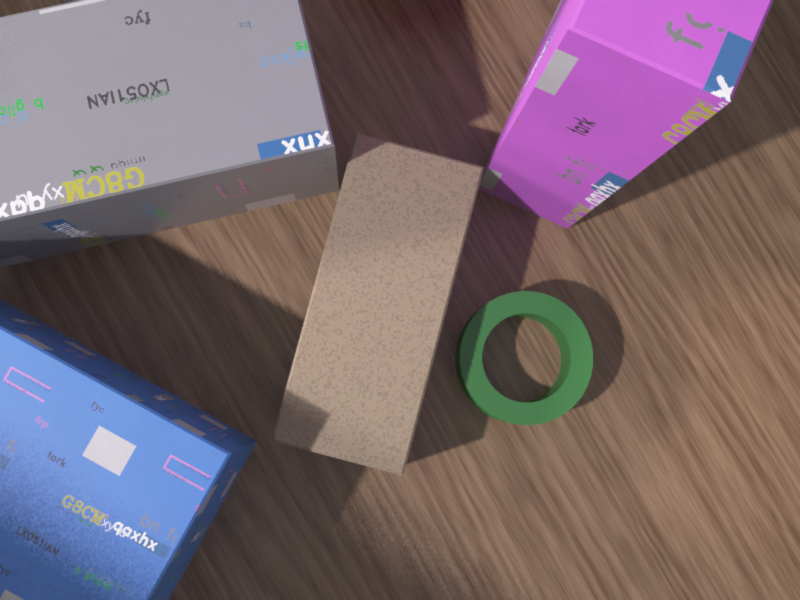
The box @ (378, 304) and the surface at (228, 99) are 3.3 inches apart.
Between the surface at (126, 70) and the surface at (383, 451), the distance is 5.8 inches.
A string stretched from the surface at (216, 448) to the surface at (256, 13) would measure 5.3 inches.
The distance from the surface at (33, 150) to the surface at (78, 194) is 0.8 inches.
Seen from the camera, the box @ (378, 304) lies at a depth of 14.1 inches.
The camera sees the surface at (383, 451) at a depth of 13.9 inches.
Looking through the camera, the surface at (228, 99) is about 12.9 inches away.
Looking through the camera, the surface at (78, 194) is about 12.7 inches away.
